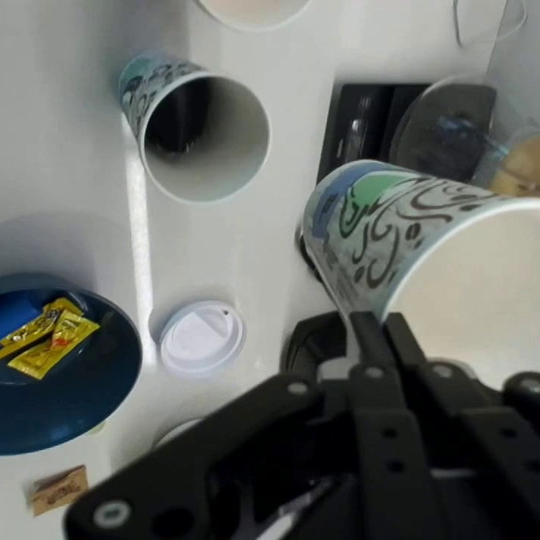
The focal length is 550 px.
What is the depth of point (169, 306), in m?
0.56
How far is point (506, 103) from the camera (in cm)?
57.6
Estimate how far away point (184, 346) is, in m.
0.59
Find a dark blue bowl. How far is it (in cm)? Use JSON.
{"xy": [16, 421], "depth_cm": 47.7}
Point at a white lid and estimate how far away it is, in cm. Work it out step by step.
Location: (202, 337)
Edge pixels: (161, 360), (238, 315)
Span in pixels = sqrt((238 - 161)^2 + (360 - 315)^2) = 89 px
Real span ≈ 9.2 cm
Distance = focal length * real span / span in pixels = 550 * 9.2 / 89 = 56.9 cm
